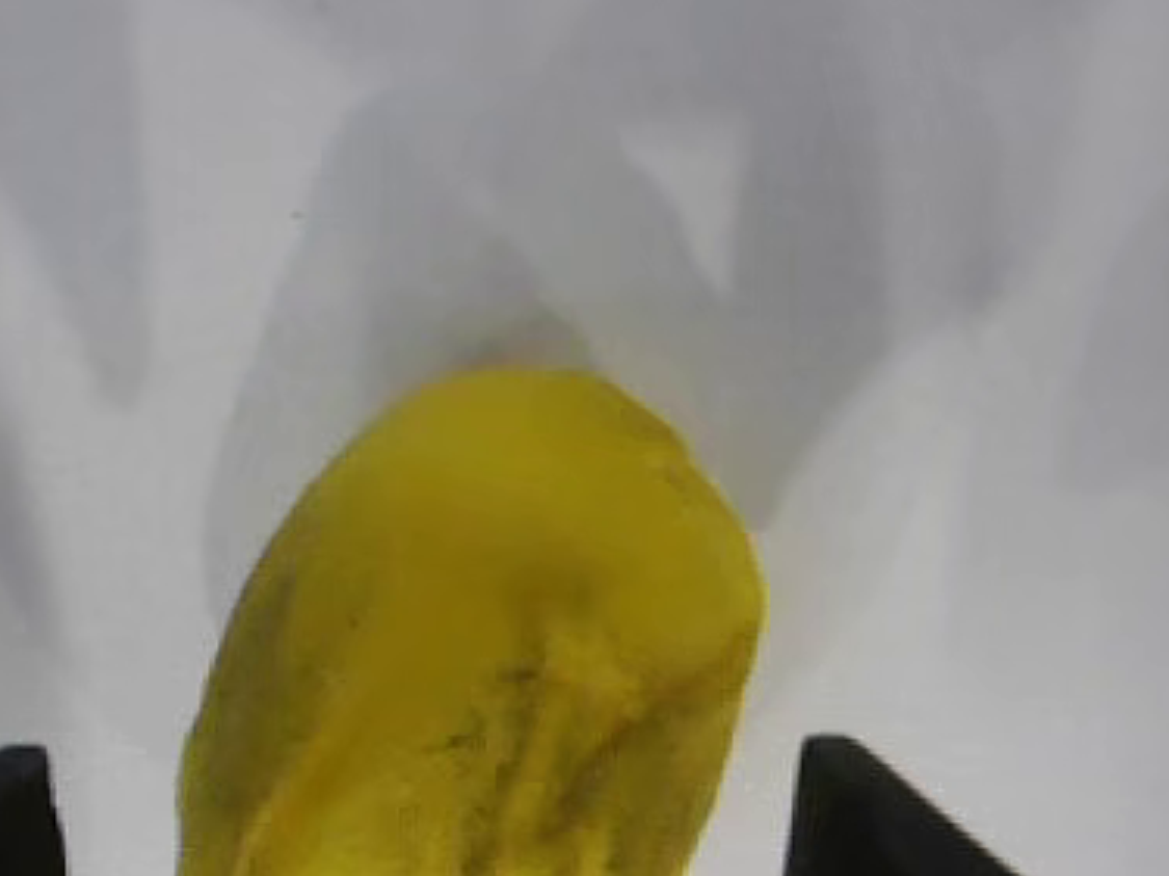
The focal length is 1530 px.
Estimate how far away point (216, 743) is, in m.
0.144
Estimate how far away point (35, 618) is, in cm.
18.9
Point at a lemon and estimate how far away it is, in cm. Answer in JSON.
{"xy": [466, 740], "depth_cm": 12.5}
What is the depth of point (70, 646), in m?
0.190
